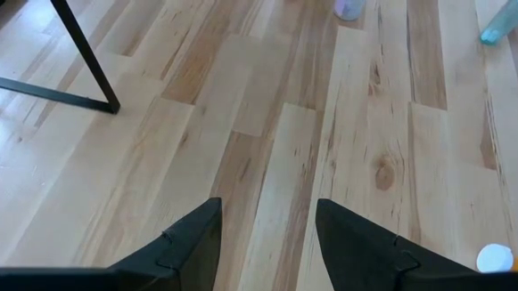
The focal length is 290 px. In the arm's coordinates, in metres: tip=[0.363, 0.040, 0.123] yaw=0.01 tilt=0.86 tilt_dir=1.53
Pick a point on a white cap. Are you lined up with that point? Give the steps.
White cap: at (494, 262)
Going straight down, the gripper lands at: (253, 270)
Error right in the image ≈ 0.190 m
Error up in the image ≈ 0.004 m
Image right, in the arm's axes = (cos(yaw), sin(yaw)) = (cos(0.01), sin(0.01)) = (1.000, 0.010)
Image up, in the arm's axes = (-sin(yaw), cos(yaw)) = (-0.010, 1.000)
Move = error right · image right + error up · image up = 0.190 · (1.000, 0.010) + 0.004 · (-0.010, 1.000) = (0.190, 0.006) m
New position = tip + move = (0.363, 0.040) + (0.190, 0.006) = (0.553, 0.046) m
Length of the move = √(0.190² + 0.006²) = 0.190 m
Lined up (within 0.02 m)? 0.190 ≥ 0.02, so no
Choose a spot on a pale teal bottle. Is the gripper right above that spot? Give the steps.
Pale teal bottle: at (510, 20)
Going straight down, the gripper lands at: (253, 270)
Error right in the image ≈ 0.304 m
Error up in the image ≈ 0.271 m
Image right, in the arm's axes = (cos(yaw), sin(yaw)) = (cos(0.01), sin(0.01)) = (1.000, 0.010)
Image up, in the arm's axes = (-sin(yaw), cos(yaw)) = (-0.010, 1.000)
Move = error right · image right + error up · image up = 0.304 · (1.000, 0.010) + 0.271 · (-0.010, 1.000) = (0.301, 0.274) m
New position = tip + move = (0.363, 0.040) + (0.301, 0.274) = (0.664, 0.314) m
Length of the move = √(0.301² + 0.274²) = 0.407 m
Lined up (within 0.02 m)? 0.407 ≥ 0.02, so no
